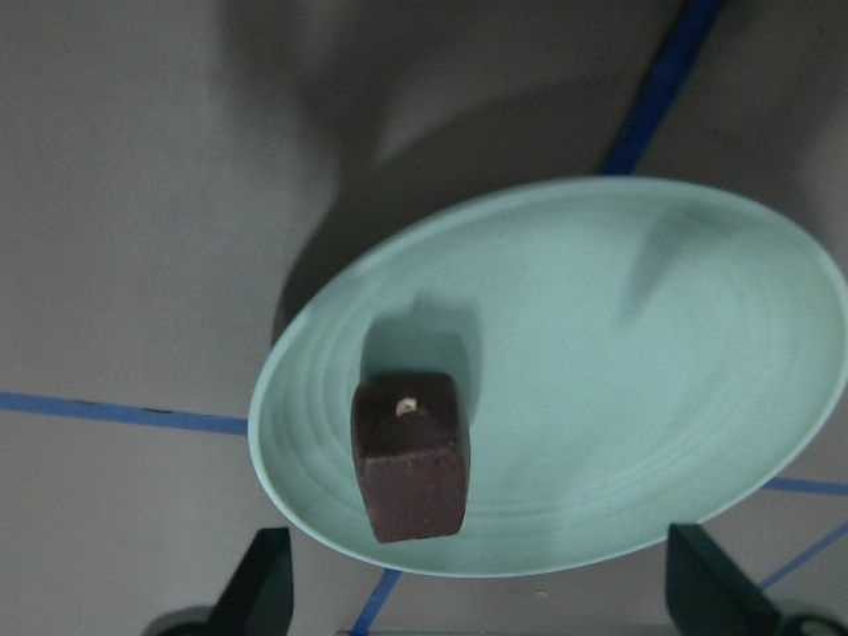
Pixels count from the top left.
- Up or down in image to aim the jaws at the plate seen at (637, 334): up
- hand lateral shift for the plate (inches): 2.3 right
- the plate approach depth from the fingertips (inches): 2.1
